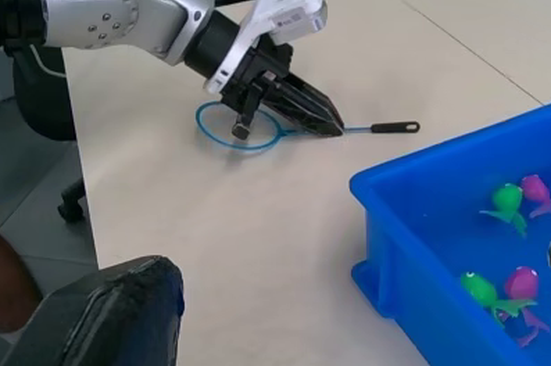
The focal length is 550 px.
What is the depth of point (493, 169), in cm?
33.4
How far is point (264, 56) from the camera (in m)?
0.396
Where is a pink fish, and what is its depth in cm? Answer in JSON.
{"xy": [532, 185], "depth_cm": 35.0}
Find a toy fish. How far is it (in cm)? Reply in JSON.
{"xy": [508, 197], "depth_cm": 34.1}
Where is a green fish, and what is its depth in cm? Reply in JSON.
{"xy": [483, 287], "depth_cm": 30.4}
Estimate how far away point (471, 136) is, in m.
0.315
